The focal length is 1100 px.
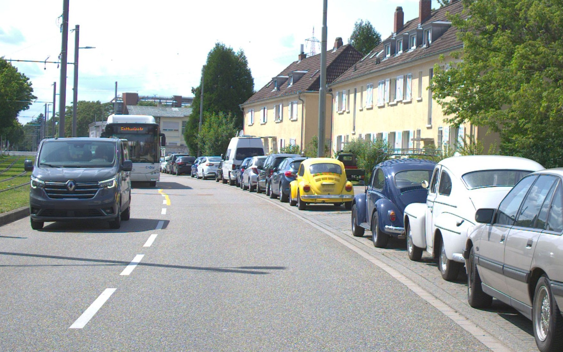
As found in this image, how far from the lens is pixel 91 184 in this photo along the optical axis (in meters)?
22.8

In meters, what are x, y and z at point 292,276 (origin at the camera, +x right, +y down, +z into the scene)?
(0.15, 1.29, 14.28)

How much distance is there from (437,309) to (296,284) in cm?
252

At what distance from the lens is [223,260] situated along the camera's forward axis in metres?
16.3

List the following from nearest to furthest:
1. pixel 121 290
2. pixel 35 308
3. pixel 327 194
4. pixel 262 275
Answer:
pixel 35 308
pixel 121 290
pixel 262 275
pixel 327 194

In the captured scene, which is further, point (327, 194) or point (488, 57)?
point (488, 57)

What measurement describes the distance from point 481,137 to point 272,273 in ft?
111

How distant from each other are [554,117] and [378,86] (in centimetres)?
3269

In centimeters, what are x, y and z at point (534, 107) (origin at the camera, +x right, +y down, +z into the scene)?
(763, -207, 3309)

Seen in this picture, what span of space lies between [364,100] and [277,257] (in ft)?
174

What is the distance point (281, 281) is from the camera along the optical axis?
13550mm

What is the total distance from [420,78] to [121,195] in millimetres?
35305

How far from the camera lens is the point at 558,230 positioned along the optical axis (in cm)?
826

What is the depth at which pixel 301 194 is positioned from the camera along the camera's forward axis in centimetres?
3352

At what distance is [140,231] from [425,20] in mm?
50629

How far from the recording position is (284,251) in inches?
697

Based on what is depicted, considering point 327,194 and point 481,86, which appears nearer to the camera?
point 327,194

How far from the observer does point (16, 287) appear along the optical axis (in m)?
12.9

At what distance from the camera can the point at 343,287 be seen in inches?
507

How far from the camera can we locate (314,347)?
8896mm

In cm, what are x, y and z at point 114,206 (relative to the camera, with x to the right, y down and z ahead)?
(-348, 64, 2285)

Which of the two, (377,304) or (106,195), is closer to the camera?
(377,304)

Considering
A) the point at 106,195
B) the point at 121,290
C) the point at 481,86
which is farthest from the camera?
the point at 481,86
